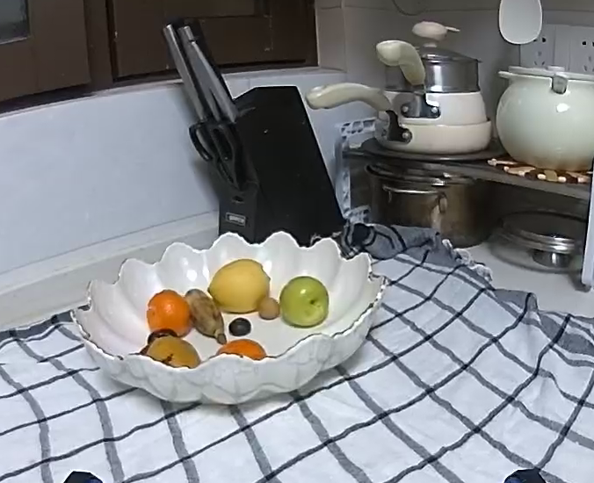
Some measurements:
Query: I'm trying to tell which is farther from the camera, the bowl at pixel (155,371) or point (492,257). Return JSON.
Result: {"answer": "point (492,257)"}
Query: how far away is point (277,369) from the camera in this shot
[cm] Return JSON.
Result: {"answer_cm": 38.5}
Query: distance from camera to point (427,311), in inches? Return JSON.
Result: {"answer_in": 22.5}
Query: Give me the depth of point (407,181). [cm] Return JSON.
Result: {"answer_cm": 74.0}
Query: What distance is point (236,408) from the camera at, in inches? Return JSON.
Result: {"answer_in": 16.7}
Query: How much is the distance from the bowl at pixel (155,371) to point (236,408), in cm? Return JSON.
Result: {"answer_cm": 8.5}
